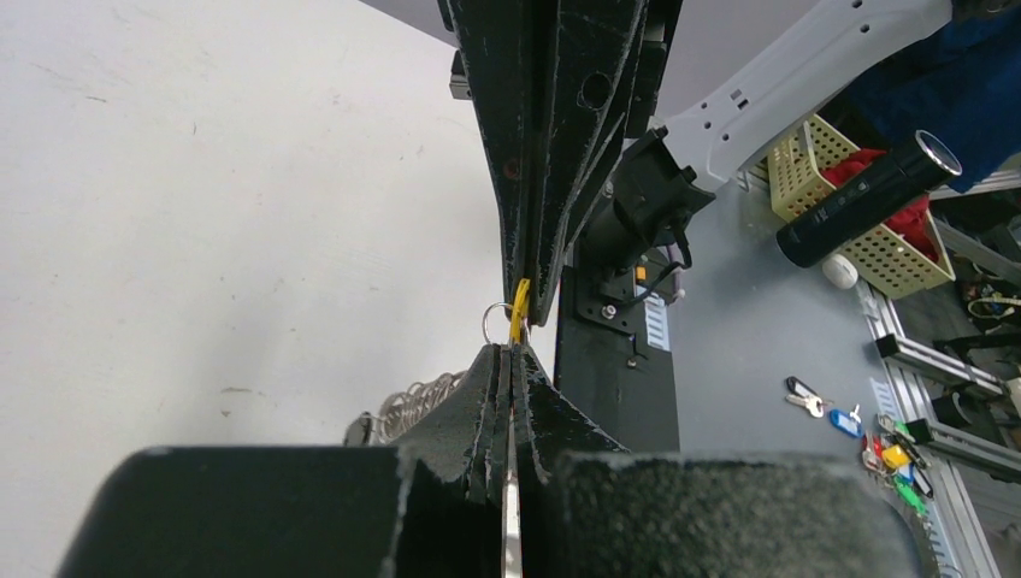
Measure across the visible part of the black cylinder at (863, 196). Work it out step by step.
Real size ≈ 6.8 cm
Edges: (852, 178), (880, 223)
Apparent size = √((880 − 852)² + (223 − 178)²) = 53 px
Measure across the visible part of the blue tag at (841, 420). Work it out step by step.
Real size ≈ 4.9 cm
Edges: (829, 411), (861, 435)
Apparent size = √((861 − 829)² + (435 − 411)²) = 40 px
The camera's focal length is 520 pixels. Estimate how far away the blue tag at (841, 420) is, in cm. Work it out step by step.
Depth = focal length × real size / apparent size = 520 × 4.9 / 40 = 63.7 cm
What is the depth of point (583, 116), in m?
0.144
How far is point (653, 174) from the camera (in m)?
0.466
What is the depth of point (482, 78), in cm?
14.3
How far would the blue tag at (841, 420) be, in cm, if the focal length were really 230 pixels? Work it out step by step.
Depth = focal length × real size / apparent size = 230 × 4.9 / 40 = 28.2 cm
